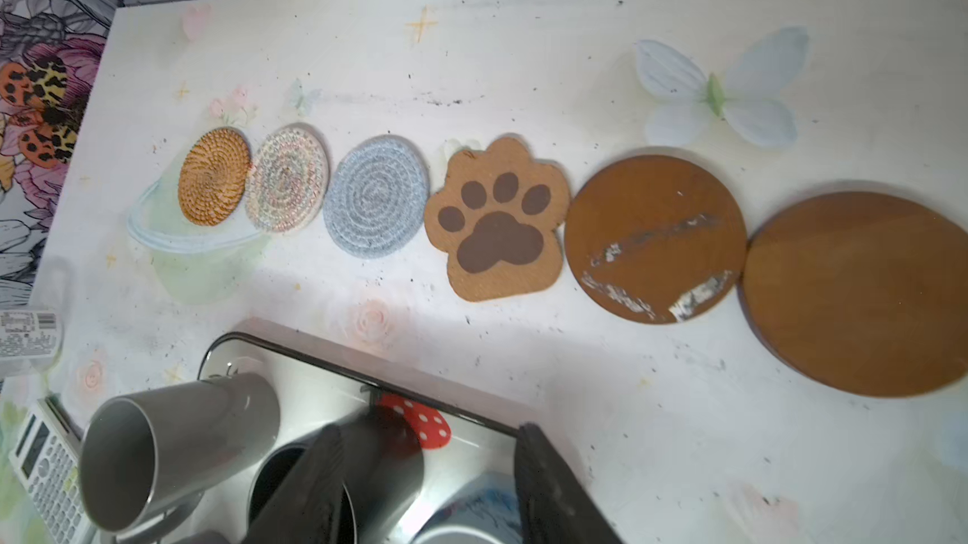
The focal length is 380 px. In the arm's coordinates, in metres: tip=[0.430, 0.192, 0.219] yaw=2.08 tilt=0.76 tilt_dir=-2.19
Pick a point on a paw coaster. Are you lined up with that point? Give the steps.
Paw coaster: pixel (492, 217)
Going straight down, the gripper lands at: (528, 355)
Error right in the image ≈ -0.022 m
Error up in the image ≈ 0.100 m
Image right, in the arm's axes = (cos(yaw), sin(yaw)) = (cos(2.08), sin(2.08)) = (-0.487, 0.873)
Image up, in the arm's axes = (-sin(yaw), cos(yaw)) = (-0.873, -0.487)
Move = error right × image right + error up × image up = -0.022 × (-0.487, 0.873) + 0.100 × (-0.873, -0.487) = (-0.077, -0.068) m
Target = tip + move = (0.430, 0.192) + (-0.077, -0.068) = (0.353, 0.124) m
Distance to move = √((-0.077)² + (-0.068)²) = 0.103 m
Lined up (within 0.02 m)? 0.103 ≥ 0.02, so no
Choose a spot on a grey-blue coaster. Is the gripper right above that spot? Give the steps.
Grey-blue coaster: pixel (377, 197)
Going straight down, the gripper lands at: (528, 355)
Error right in the image ≈ -0.129 m
Error up in the image ≈ 0.127 m
Image right, in the arm's axes = (cos(yaw), sin(yaw)) = (cos(2.08), sin(2.08)) = (-0.487, 0.873)
Image up, in the arm's axes = (-sin(yaw), cos(yaw)) = (-0.873, -0.487)
Move = error right × image right + error up × image up = -0.129 × (-0.487, 0.873) + 0.127 × (-0.873, -0.487) = (-0.048, -0.174) m
Target = tip + move = (0.430, 0.192) + (-0.048, -0.174) = (0.382, 0.018) m
Distance to move = √((-0.048)² + (-0.174)²) = 0.180 m
Lined up (within 0.02 m)? 0.180 ≥ 0.02, so no
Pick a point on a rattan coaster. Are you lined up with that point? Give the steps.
Rattan coaster: pixel (220, 159)
Going straight down, the gripper lands at: (528, 355)
Error right in the image ≈ -0.332 m
Error up in the image ≈ 0.190 m
Image right, in the arm's axes = (cos(yaw), sin(yaw)) = (cos(2.08), sin(2.08)) = (-0.487, 0.873)
Image up, in the arm's axes = (-sin(yaw), cos(yaw)) = (-0.873, -0.487)
Move = error right × image right + error up × image up = -0.332 × (-0.487, 0.873) + 0.190 × (-0.873, -0.487) = (-0.004, -0.382) m
Target = tip + move = (0.430, 0.192) + (-0.004, -0.382) = (0.426, -0.190) m
Distance to move = √((-0.004)² + (-0.382)²) = 0.382 m
Lined up (within 0.02 m)? 0.382 ≥ 0.02, so no
